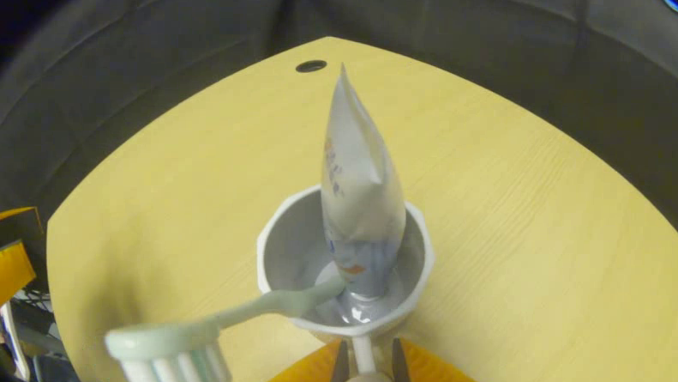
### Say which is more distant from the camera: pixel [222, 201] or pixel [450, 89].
Pixel [450, 89]

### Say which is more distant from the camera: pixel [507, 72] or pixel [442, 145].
Pixel [507, 72]

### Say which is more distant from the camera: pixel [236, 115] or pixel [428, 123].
Pixel [236, 115]

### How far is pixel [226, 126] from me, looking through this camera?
0.357 metres

